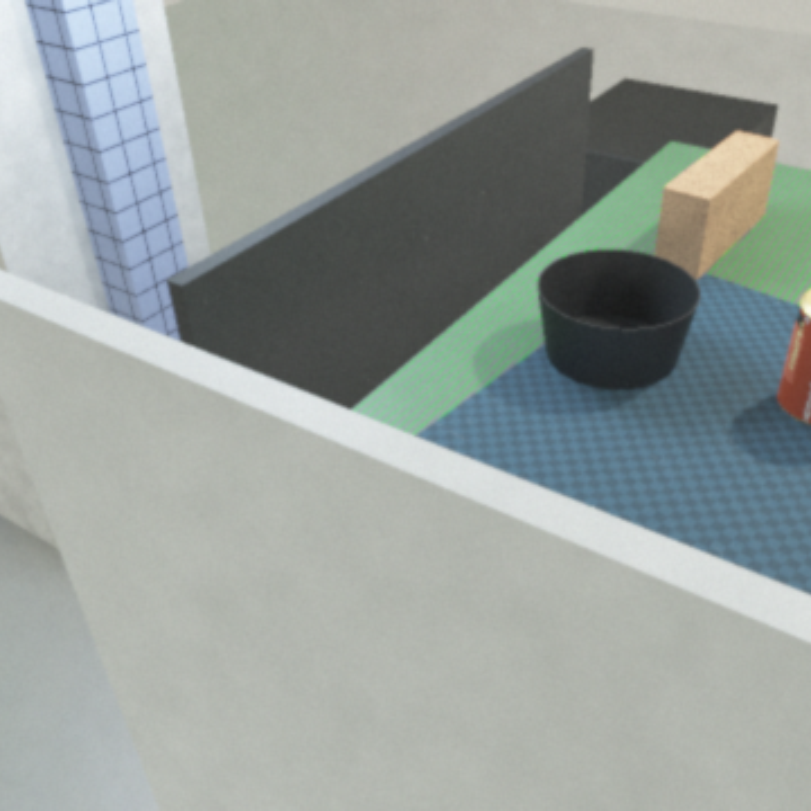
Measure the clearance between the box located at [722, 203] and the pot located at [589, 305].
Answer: 11 cm.
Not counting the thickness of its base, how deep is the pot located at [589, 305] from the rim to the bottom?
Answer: 7 cm.
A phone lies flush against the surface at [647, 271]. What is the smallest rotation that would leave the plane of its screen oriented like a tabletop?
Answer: 81°.
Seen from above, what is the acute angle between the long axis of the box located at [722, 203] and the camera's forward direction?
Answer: 40°.
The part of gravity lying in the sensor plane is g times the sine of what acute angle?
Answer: 53°.
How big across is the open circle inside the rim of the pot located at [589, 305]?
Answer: 15 cm.
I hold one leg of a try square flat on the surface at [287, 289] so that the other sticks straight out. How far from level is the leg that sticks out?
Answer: 0°.
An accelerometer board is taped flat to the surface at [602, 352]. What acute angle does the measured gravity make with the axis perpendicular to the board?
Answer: 81°.
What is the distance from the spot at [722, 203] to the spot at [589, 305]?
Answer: 20 cm.
